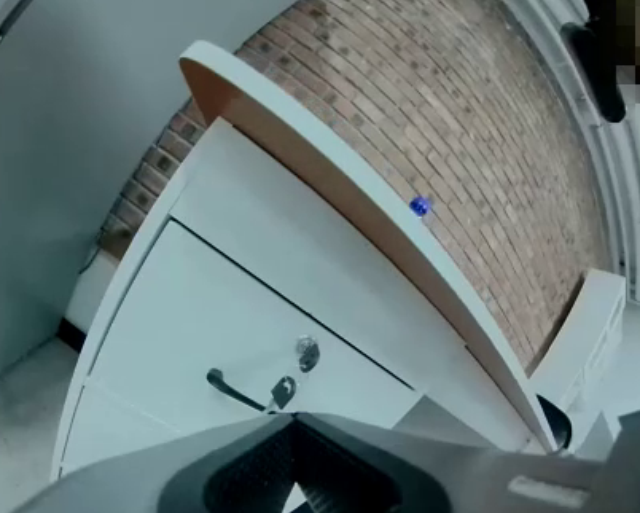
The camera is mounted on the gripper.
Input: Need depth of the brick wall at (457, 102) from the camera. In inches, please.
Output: 32.0
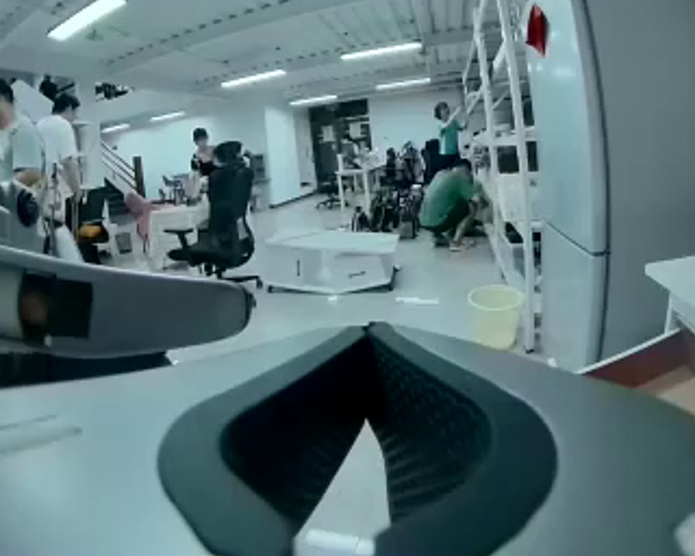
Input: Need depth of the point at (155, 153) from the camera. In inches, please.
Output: 155.1
